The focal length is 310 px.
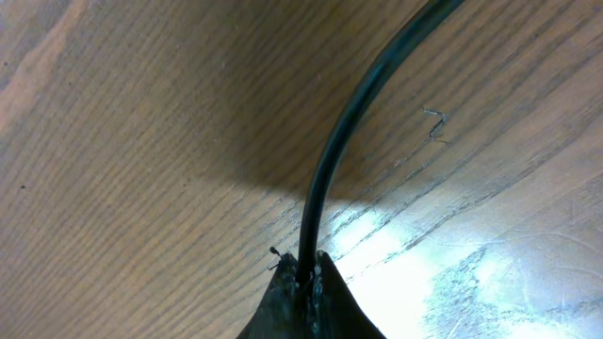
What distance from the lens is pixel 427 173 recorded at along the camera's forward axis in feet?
0.391

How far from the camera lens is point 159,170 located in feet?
0.470

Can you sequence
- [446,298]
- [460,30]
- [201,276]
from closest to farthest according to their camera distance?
[460,30], [446,298], [201,276]

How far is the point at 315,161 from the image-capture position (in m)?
0.127

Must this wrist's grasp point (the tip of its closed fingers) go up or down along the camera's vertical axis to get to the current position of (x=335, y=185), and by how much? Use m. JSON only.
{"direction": "up", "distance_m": 0.028}

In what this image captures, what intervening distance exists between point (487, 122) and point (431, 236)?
0.049 metres

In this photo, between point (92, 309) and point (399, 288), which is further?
point (92, 309)

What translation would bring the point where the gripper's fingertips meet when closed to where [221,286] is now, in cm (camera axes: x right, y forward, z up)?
(-3.7, 5.4, -2.3)

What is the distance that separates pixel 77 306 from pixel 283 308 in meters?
0.172

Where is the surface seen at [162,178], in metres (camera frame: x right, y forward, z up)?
(-0.064, 0.144, -0.005)

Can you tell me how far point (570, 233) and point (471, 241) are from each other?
0.034 metres

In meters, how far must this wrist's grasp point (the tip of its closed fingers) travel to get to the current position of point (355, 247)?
0.044

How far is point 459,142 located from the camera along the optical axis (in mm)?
114

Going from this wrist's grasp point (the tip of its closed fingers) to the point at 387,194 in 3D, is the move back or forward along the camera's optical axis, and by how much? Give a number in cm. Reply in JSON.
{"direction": "forward", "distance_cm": 2.9}

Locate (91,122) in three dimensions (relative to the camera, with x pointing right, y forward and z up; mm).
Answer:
(-99, 145, 22)

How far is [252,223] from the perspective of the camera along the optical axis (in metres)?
0.139

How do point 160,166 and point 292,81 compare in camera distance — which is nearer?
point 292,81

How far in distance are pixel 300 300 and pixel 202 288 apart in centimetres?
10.2

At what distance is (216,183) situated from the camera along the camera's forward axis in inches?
5.45

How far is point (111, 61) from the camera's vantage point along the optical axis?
13.7 centimetres

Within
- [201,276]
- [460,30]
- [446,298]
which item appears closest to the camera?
[460,30]

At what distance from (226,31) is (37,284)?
0.180 meters

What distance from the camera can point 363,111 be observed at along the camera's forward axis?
4.68 inches

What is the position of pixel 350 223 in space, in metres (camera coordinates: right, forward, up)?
(0.022, 0.129, -0.024)

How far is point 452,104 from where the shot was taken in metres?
0.112

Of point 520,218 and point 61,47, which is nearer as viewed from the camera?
point 520,218
